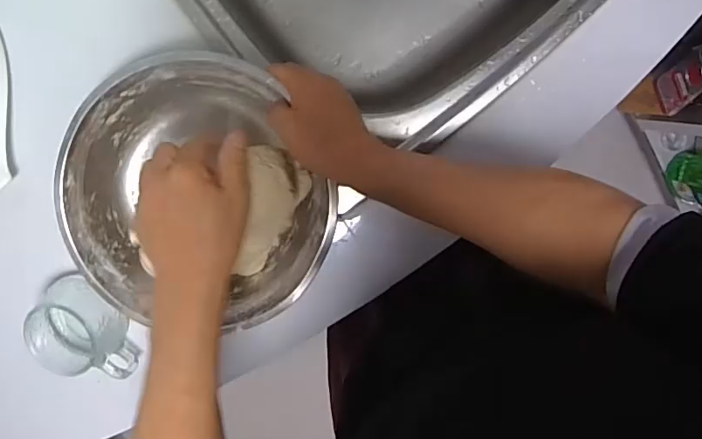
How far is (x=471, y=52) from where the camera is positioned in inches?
27.19

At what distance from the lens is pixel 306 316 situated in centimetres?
55.6

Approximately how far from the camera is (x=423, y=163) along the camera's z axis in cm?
37.6

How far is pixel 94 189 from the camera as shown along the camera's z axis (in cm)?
47.5

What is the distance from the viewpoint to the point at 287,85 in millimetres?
409

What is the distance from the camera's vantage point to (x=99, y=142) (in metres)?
0.461
